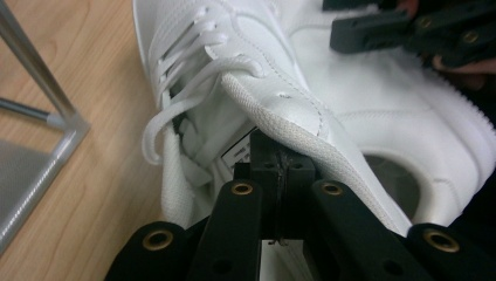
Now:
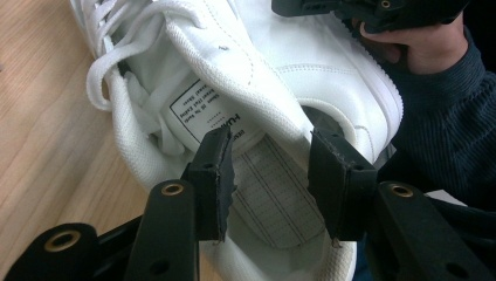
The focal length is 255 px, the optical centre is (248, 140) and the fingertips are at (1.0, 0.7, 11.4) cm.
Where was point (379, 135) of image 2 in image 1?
[467, 185]
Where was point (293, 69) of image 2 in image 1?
[356, 116]
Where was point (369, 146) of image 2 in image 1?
[453, 202]
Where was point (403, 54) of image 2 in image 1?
[488, 80]
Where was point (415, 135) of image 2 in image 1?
out of view
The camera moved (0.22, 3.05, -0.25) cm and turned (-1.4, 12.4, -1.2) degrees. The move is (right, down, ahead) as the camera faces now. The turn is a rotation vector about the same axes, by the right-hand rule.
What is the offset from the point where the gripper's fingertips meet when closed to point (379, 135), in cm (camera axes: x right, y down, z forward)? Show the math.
Match in image 1: (467, 185)
Lens distortion: small
Without the rotation = (467, 185) rotated by (1.4, -12.4, 1.2) degrees = (384, 176)
Disparity in y = 176 − 135 = 41 px
Pixels from centre = 176 − 140 = 36 px
Depth = (focal length × move down − pixels from centre × move ahead) / disparity = (255 × 3.05 − 36 × (-0.25)) / 41 = (777.75 − (-9)) / 41 = 786.75 / 41 = 19.2 cm
Right of the camera = (x − centre x) × depth / focal length = (379 − 248) × 19.2 / 255 = 9.9 cm
Down from the camera = (y − centre y) × depth / focal length = (135 − 140) × 19.2 / 255 = -0.4 cm
Offset = (right, down, depth) − fingertips = (9.9, -0.4, 19.2) − (1.0, 0.7, 11.4) = (8.9, -1.1, 7.8) cm
Is that point where the fingertips would close? no
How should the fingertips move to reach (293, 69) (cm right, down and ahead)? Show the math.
Match in image 1: (356, 116)
Lens distortion: small
Without the rotation = (356, 116) rotated by (1.4, -12.4, 1.2) degrees = (296, 113)
Disparity in y = 113 − 69 = 44 px
Pixels from centre = 113 − 140 = -27 px
Depth = (focal length × move down − pixels from centre × move ahead) / disparity = (255 × 3.05 − (-27) × (-0.25)) / 44 = (777.75 − 6.75) / 44 = 771 / 44 = 17.5 cm
Right of the camera = (x − centre x) × depth / focal length = (293 − 248) × 17.5 / 255 = 3.1 cm
Down from the camera = (y − centre y) × depth / focal length = (69 − 140) × 17.5 / 255 = -4.9 cm
Offset = (right, down, depth) − fingertips = (3.1, -4.9, 17.5) − (1.0, 0.7, 11.4) = (2.1, -5.6, 6.1) cm
Is that point where the fingertips would close? no
